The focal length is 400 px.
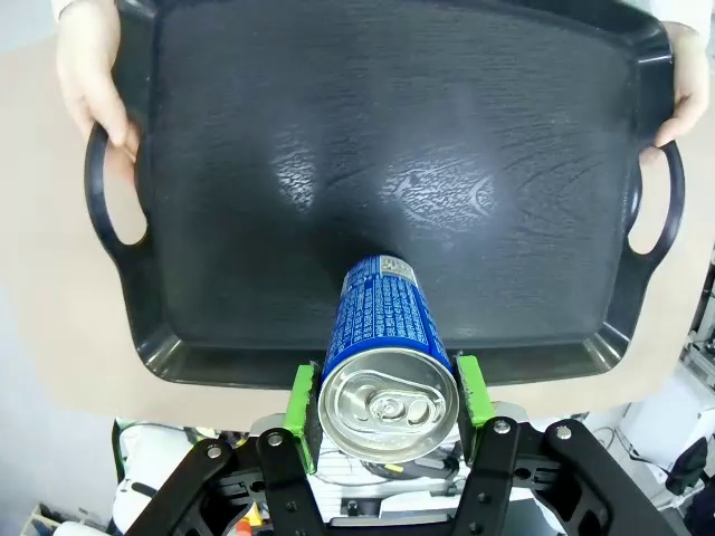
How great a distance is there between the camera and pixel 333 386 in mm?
145

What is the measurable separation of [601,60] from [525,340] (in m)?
0.31

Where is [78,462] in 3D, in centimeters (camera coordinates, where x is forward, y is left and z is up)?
(172.2, 162.0, -99.3)

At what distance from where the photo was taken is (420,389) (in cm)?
14.4

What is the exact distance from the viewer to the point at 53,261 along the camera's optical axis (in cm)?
46.0

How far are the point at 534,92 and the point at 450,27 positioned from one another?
3.83 inches

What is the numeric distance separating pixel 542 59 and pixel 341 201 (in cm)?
23.3

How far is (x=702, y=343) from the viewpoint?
1.64 meters

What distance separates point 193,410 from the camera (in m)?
0.57

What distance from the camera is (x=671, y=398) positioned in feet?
5.01

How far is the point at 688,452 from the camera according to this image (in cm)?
133.8

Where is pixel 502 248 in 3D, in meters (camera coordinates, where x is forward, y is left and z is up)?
(0.378, -0.134, 0.038)

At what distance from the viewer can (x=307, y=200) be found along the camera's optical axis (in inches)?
13.77

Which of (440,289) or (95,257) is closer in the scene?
(440,289)

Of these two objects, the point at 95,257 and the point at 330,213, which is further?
the point at 95,257

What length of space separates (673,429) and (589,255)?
181.2 cm

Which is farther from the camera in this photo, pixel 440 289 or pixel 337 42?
pixel 440 289

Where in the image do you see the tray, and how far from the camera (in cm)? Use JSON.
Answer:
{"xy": [447, 168], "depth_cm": 34.5}
